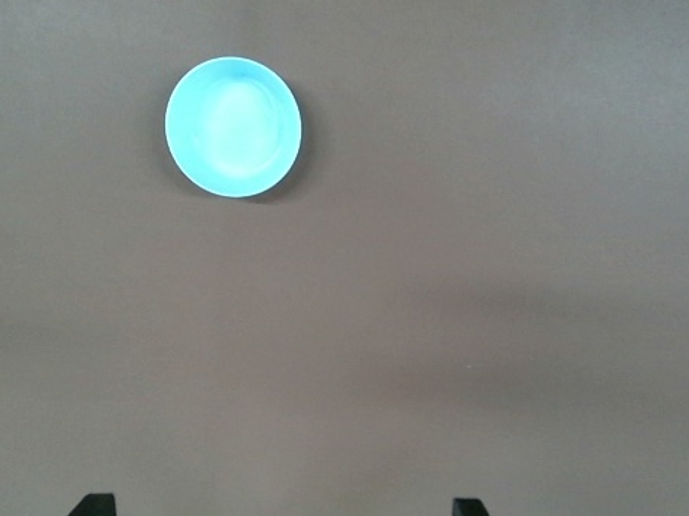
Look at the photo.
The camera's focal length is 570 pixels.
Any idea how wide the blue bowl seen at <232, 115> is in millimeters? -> Approximately 121 mm.
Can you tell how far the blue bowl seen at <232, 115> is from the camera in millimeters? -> Approximately 537 mm.
